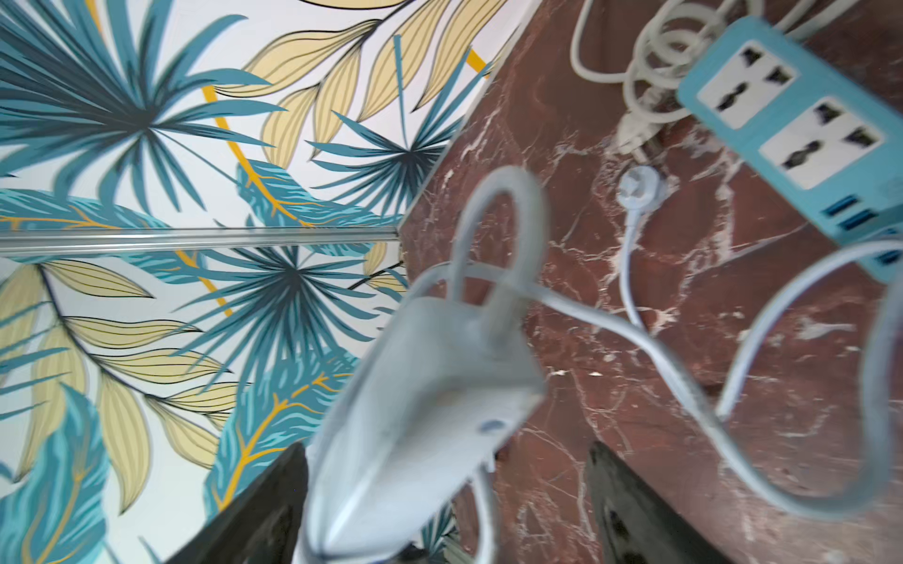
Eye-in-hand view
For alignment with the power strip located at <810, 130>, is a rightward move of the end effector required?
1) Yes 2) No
1
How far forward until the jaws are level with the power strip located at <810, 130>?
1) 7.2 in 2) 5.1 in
2
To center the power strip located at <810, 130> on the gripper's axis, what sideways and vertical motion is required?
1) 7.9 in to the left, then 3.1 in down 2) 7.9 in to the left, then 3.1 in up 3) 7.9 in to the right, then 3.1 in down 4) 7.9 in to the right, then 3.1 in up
4
